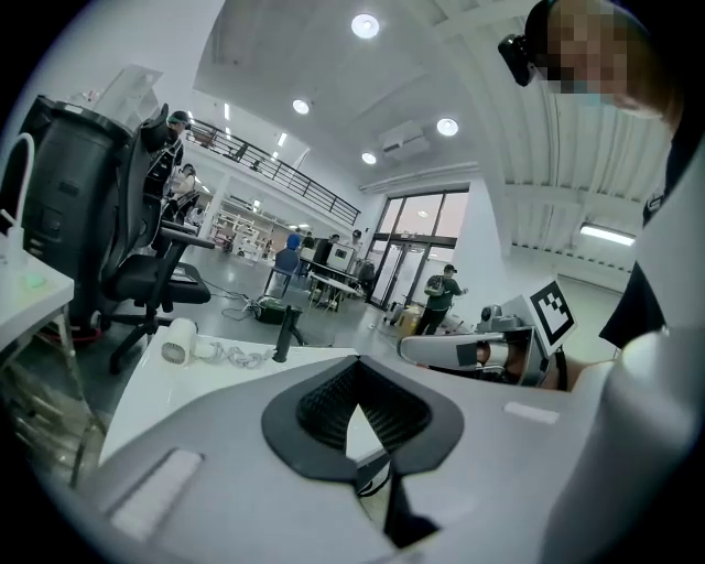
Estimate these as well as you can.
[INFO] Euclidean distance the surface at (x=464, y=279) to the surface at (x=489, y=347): 3.91 m
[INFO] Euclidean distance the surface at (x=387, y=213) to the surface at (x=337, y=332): 5.36 m
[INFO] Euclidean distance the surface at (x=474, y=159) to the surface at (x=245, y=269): 6.50 m
